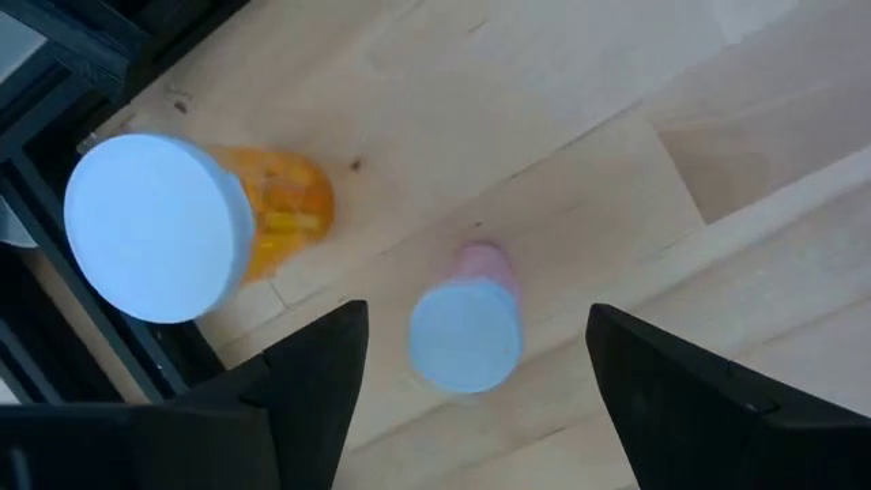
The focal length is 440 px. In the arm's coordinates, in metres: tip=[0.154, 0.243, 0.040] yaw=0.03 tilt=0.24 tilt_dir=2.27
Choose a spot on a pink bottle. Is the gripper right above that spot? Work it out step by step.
Pink bottle: at (466, 327)
Going straight down, the gripper lands at: (480, 326)
Offset right in the picture ≈ -0.003 m
Offset up in the picture ≈ 0.003 m
Picture right, in the arm's axes = (cos(yaw), sin(yaw)) = (cos(0.03), sin(0.03)) = (1.000, 0.030)
Picture up, in the arm's axes = (-sin(yaw), cos(yaw)) = (-0.030, 1.000)
Move = offset right × picture right + offset up × picture up = -0.003 × (1.000, 0.030) + 0.003 × (-0.030, 1.000) = (-0.003, 0.003) m
Goal = tip + move = (0.154, 0.243) + (-0.003, 0.003) = (0.151, 0.246) m
Length of the move = √((-0.003)² + 0.003²) = 0.004 m
Lined up (within 0.02 m)? 0.004 < 0.02, so yes
